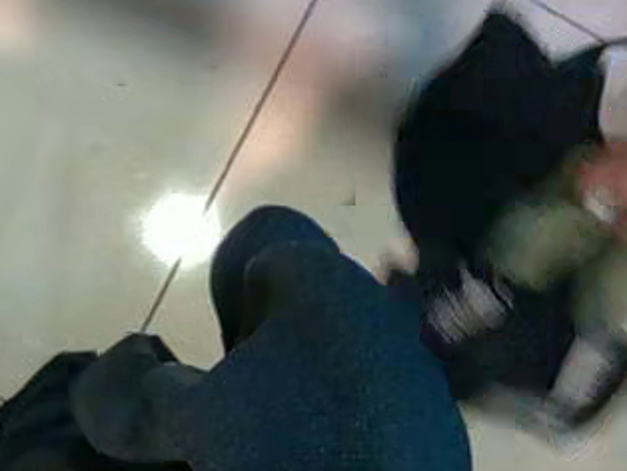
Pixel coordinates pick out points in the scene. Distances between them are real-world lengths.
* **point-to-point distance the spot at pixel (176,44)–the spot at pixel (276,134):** 12 centimeters
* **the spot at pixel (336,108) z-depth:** 73 centimeters
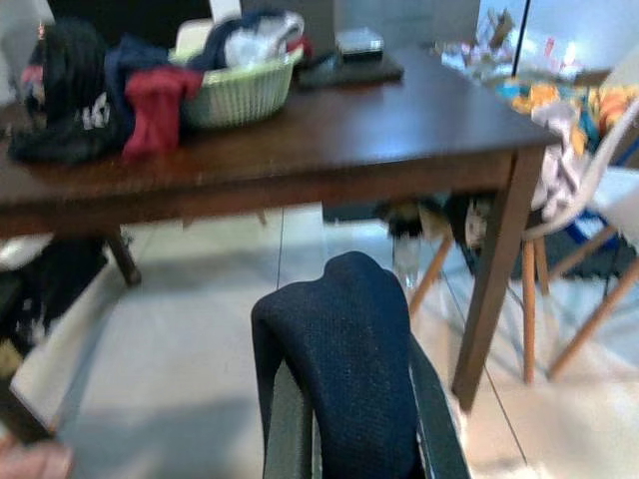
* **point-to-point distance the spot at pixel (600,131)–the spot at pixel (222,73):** 67 centimeters
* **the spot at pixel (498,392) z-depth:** 98 centimeters
